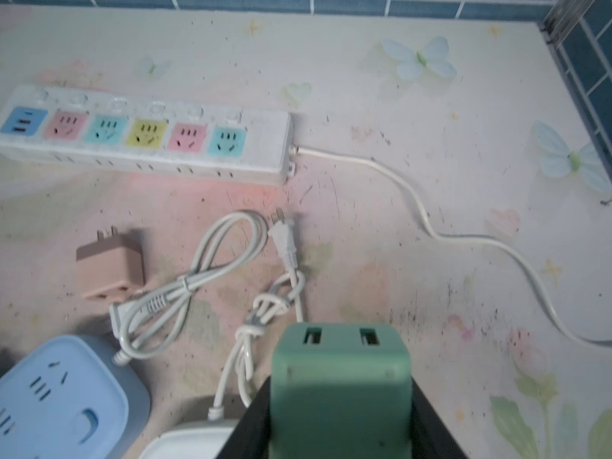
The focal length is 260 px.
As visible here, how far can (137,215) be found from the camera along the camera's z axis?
0.977 feet

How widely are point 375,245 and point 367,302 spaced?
5.7 cm

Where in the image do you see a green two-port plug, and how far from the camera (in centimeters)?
(340,357), 7.0 centimeters

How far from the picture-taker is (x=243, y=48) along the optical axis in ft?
1.28

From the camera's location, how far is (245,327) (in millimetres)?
229

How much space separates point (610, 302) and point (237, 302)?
38.3cm

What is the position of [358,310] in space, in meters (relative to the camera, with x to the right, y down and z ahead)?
(0.052, 0.073, 0.244)

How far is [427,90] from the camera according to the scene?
35.0cm

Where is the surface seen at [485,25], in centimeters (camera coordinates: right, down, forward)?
(29.3, -30.9, 39.8)

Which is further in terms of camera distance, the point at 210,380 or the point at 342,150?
the point at 342,150

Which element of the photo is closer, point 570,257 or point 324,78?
point 570,257

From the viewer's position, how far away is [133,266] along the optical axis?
10.14 inches

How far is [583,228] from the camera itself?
26.5 centimetres

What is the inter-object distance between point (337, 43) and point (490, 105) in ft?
0.77

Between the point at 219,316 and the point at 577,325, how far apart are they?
0.35m

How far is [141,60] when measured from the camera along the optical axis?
389 mm

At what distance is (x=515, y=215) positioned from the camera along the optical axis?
10.81 inches

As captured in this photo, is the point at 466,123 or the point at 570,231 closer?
the point at 570,231
